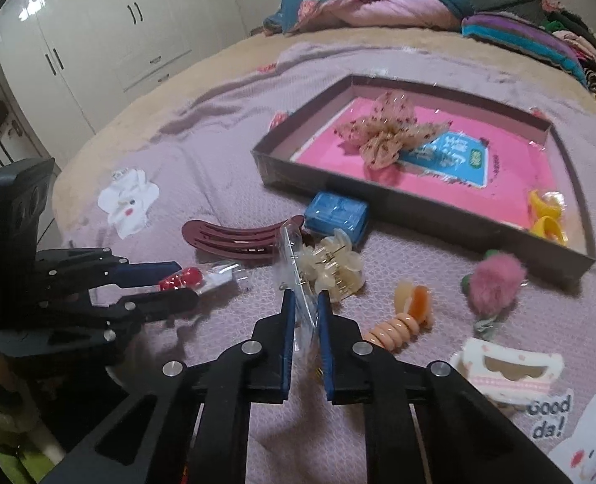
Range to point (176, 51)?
~1653 mm

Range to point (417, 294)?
~134 mm

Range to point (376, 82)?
~300 mm

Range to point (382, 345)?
~130 mm

